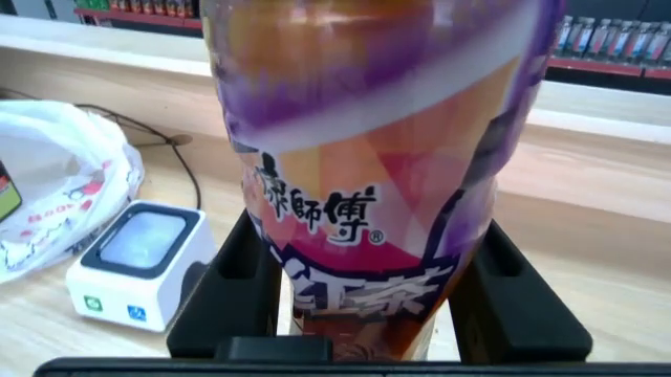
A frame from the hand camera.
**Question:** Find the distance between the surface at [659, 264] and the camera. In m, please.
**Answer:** 0.416m.

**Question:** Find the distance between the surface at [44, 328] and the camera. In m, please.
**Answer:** 0.321m.

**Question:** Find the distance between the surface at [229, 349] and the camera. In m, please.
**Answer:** 0.062m.

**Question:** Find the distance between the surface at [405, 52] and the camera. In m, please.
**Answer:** 0.050m.

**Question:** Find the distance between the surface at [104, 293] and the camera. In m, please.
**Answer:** 0.299m.

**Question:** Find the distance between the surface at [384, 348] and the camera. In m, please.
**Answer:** 0.089m.

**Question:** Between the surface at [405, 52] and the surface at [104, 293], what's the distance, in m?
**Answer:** 0.345m.

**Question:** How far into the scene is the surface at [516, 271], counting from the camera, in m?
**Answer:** 0.082m.

